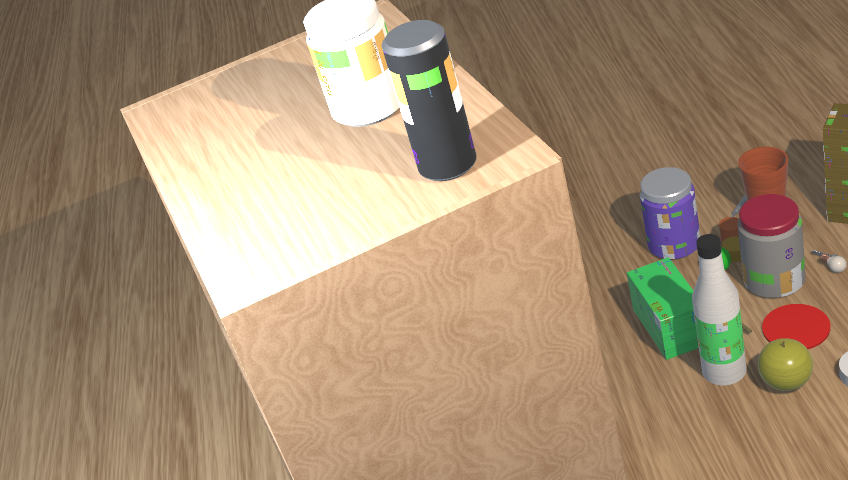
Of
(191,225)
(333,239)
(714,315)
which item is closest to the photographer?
(333,239)

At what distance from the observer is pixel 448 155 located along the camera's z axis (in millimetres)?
1038

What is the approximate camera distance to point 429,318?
1.069 m

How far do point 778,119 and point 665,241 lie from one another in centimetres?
40.6

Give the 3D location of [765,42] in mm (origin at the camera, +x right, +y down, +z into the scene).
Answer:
(648, -374, 2311)

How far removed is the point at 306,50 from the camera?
131.3 cm

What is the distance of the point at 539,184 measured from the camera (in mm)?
1043

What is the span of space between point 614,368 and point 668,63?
2.677 feet

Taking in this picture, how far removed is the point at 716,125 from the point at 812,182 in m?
0.240

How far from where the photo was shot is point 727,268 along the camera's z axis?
1.845 meters

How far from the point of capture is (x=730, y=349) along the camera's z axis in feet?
5.327

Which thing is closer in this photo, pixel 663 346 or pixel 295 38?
pixel 295 38

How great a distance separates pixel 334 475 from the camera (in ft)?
3.665

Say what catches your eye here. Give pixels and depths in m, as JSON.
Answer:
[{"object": "cup", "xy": [764, 171], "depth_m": 1.909}, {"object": "bottle", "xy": [717, 317], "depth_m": 1.588}]

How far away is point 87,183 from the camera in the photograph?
250.3 cm

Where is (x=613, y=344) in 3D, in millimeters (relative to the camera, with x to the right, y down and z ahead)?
(276, 152, 1776)

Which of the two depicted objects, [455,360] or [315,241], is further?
[455,360]

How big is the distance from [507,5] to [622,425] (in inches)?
50.44
